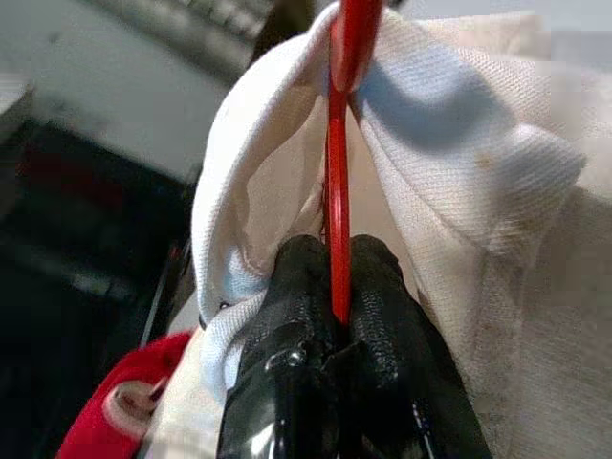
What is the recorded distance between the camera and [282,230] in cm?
9.8

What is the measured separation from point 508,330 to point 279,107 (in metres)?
0.058

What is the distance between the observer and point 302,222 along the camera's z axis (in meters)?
0.103

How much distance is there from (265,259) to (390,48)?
5.2 cm

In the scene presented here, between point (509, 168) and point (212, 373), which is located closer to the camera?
point (509, 168)

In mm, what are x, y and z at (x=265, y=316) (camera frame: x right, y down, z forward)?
(-6, 16, 65)

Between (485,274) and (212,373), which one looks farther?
(212,373)

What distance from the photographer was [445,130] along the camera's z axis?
2.58 inches

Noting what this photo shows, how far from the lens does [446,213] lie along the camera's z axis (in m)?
0.069

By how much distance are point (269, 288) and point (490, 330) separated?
1.60 inches

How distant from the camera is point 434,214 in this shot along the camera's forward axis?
0.071m

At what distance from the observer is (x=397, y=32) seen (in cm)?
6.6

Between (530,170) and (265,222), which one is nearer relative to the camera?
(530,170)

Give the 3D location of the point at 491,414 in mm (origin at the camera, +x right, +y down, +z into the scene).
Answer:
(33, 34, 68)

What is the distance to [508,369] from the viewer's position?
68 millimetres

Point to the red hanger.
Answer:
(337,172)

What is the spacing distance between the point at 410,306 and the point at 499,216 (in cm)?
2.1

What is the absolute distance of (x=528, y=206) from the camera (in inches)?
2.46
